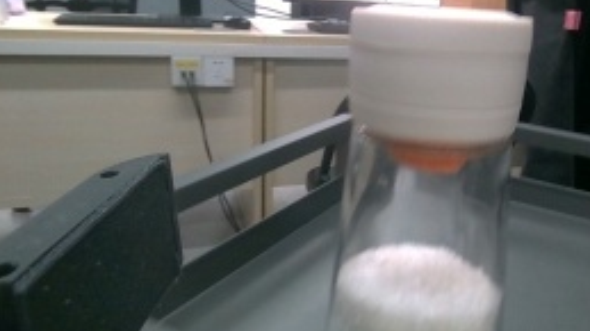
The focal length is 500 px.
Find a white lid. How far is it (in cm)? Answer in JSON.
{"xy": [438, 58], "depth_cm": 15.0}
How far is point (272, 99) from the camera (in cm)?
157.0
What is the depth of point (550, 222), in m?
0.351
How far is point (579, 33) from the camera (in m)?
1.421
